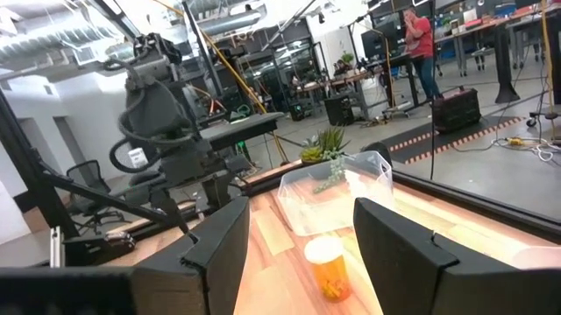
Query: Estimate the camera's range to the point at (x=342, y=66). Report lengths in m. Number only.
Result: 4.752
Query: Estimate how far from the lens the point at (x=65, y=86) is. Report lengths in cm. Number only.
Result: 449.0
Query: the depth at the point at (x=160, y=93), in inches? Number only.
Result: 14.1
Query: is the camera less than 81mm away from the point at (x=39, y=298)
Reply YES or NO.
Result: YES
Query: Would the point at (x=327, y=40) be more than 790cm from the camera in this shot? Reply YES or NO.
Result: NO
